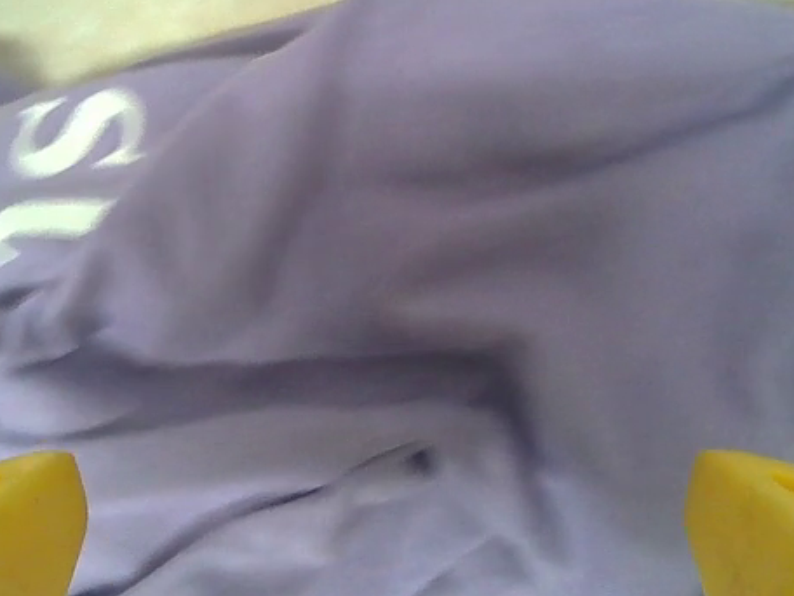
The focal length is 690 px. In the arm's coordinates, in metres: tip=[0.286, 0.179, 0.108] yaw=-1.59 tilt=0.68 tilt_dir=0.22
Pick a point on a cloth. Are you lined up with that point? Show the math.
Cloth: pixel (511, 262)
Spot straight below the gripper: (437, 438)
Error right in the picture ≈ 0.018 m
Error up in the picture ≈ 0.040 m
Picture right, in the arm's axes = (cos(yaw), sin(yaw)) = (cos(-1.59), sin(-1.59)) = (-0.019, -1.000)
Picture up, in the arm's axes = (-sin(yaw), cos(yaw)) = (1.000, -0.019)
Move = error right * picture right + error up * picture up = 0.018 * (-0.019, -1.000) + 0.040 * (1.000, -0.019) = (0.040, -0.019) m
Goal = tip + move = (0.286, 0.179) + (0.040, -0.019) = (0.326, 0.160) m
Distance to move = sqrt(0.040^2 + (-0.019)^2) = 0.044 m
Lined up (within 0.02 m)? 0.044 >= 0.02, so no
